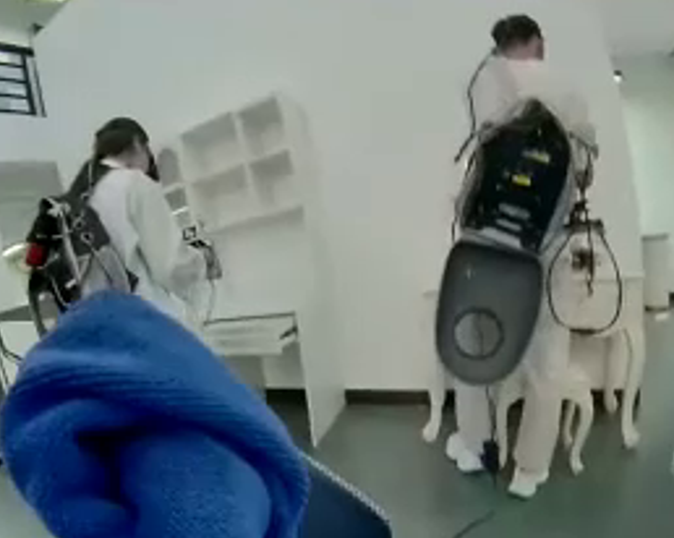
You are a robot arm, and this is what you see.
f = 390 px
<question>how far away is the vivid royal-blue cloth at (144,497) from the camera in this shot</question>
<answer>Around 2.8 in</answer>
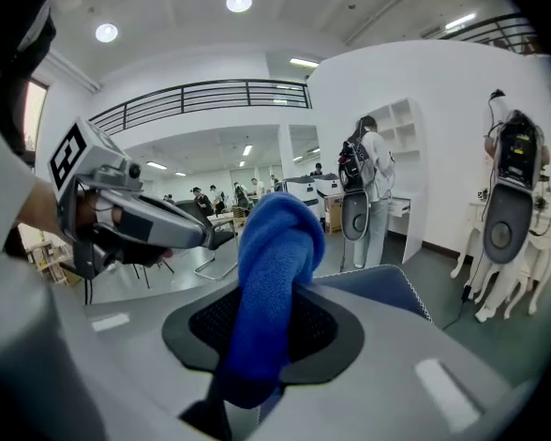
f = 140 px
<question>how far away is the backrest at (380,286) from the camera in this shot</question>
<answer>Around 8.9 in</answer>
